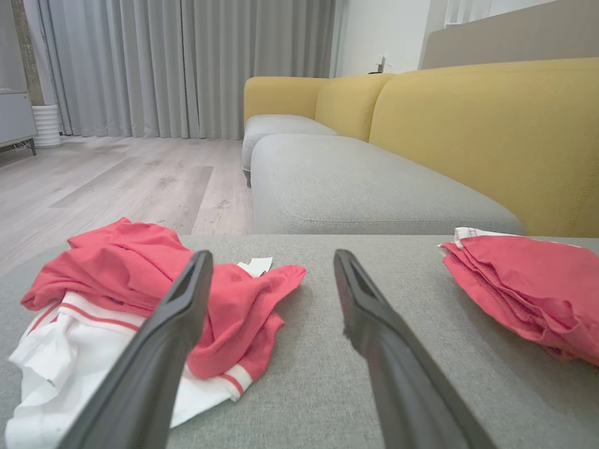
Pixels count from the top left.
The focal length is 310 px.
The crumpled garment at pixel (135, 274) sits 20.4 cm from the camera.
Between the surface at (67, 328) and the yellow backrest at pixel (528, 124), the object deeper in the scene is the yellow backrest at pixel (528, 124).
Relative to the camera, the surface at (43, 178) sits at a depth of 176.7 cm.
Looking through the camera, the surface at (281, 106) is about 281.4 cm away.
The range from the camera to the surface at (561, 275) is 26.1 cm.
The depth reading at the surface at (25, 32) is 232.3 cm.
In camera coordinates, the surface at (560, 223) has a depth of 68.3 cm.
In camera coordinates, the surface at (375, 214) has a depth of 63.8 cm.
